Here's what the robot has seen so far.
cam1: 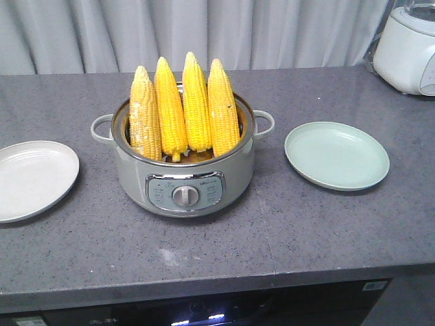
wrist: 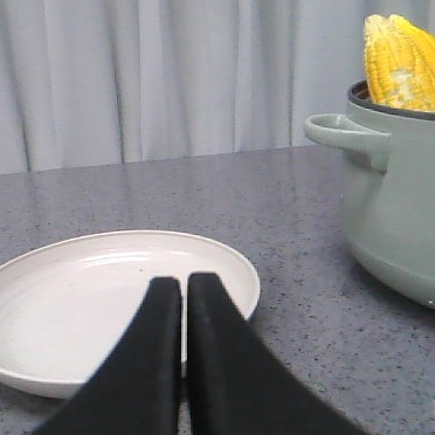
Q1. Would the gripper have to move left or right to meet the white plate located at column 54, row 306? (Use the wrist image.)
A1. left

